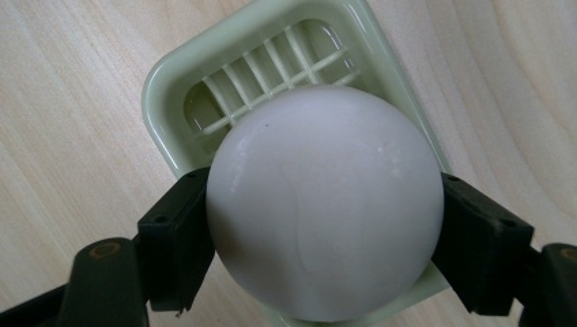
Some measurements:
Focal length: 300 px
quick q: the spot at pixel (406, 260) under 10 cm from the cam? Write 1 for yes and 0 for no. 1
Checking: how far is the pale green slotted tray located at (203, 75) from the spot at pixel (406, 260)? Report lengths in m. The distance is about 0.088 m.
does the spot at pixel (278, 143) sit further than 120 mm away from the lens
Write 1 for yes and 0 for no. 0
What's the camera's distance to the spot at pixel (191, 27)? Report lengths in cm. Roughly 12.6 cm.
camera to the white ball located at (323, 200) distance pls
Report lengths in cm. It's roughly 7.0 cm from the lens.
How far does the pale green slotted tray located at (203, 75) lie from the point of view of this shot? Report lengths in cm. It's 10.6 cm away.
